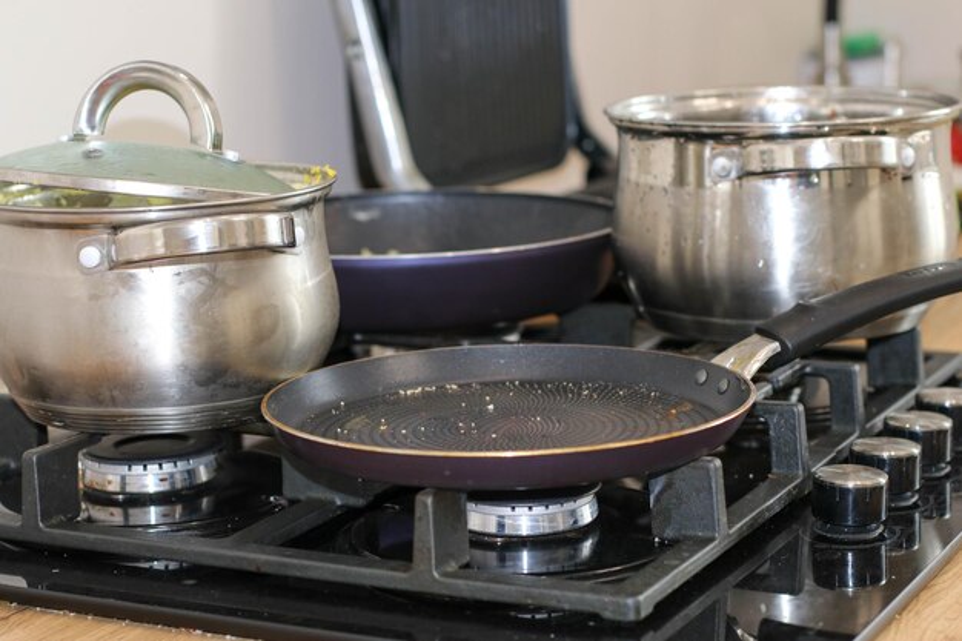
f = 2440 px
Query: The pot handle @ x=188, y=240, length end to end? Measure in cm.
Result: 11cm
Query: closer to camera: the stainless steel saucepan @ x=776, y=199 or the pot handle @ x=188, y=240?
Result: the pot handle
Query: Which lies at a shorter distance from the camera: the pan rim @ x=510, y=454 or the dark frying pan @ x=463, y=259?
Result: the pan rim
Query: Length of the pan rim @ x=510, y=454? Measure in cm.
Result: 24cm
